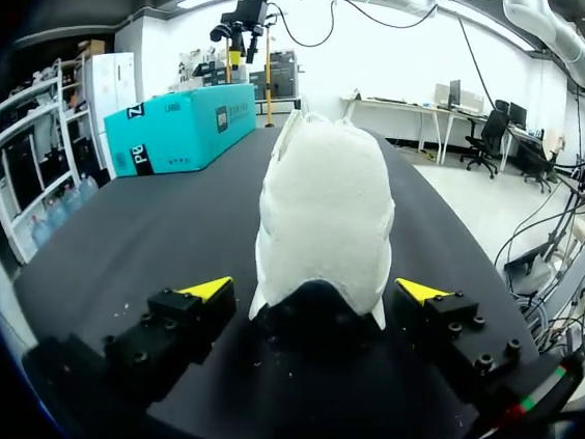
From the camera's point of view, which is nearer: pixel [384, 133] or the teal box @ [182, 129]?
(A) pixel [384, 133] (B) the teal box @ [182, 129]
(B) the teal box @ [182, 129]
Tell me whether pixel [428, 100] is closer to the camera than pixel [387, 286].
(A) Yes (B) No
(B) No
How far is pixel [384, 133] away from the teal box @ [182, 129]?
(A) 2.1 meters (B) 3.3 meters (C) 1.3 meters (D) 5.1 meters
(B) 3.3 meters
Could you estimate how far pixel [313, 98] is from the camera?
(A) 2.7 meters (B) 1.5 meters (C) 5.1 meters
(A) 2.7 meters
